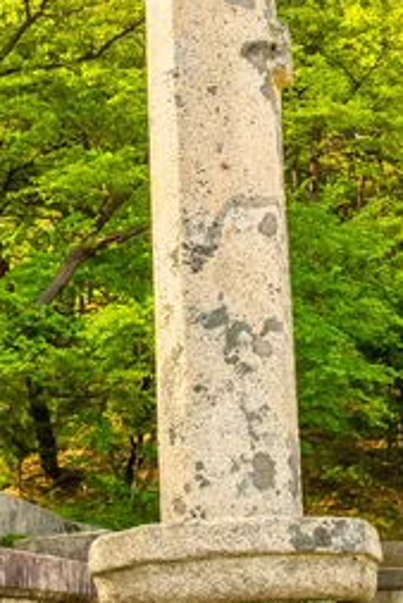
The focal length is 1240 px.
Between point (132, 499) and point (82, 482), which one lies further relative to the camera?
point (82, 482)

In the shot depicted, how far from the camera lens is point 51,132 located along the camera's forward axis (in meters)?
16.5

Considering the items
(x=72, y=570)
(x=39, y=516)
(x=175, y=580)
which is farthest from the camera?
(x=39, y=516)

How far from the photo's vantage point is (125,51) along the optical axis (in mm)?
17188

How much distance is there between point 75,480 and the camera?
21.0m

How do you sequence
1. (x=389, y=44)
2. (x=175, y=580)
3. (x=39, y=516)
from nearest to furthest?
(x=175, y=580), (x=39, y=516), (x=389, y=44)

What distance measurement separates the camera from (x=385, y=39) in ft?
63.0

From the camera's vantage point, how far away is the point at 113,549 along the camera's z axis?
4.46 meters

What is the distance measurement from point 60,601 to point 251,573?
18.2ft

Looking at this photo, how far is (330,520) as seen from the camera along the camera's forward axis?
4.33 metres

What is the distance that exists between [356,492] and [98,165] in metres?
8.27

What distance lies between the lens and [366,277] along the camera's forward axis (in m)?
16.7

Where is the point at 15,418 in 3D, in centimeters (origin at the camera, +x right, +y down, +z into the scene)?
(-308, 193, 2071)

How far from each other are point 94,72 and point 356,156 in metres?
5.01

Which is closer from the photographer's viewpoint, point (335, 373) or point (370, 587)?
point (370, 587)

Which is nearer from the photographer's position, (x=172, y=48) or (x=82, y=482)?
(x=172, y=48)

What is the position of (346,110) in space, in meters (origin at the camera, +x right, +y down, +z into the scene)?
(1.97, -2.58, 16.56)

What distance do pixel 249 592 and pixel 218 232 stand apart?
1.33 m

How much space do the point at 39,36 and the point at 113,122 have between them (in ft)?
5.38

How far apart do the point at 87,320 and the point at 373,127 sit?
551 centimetres

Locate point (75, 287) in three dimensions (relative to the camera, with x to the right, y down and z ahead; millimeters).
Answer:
(-1779, -207, 17474)

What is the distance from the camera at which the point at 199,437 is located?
14.9ft

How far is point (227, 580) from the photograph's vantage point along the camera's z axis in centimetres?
425
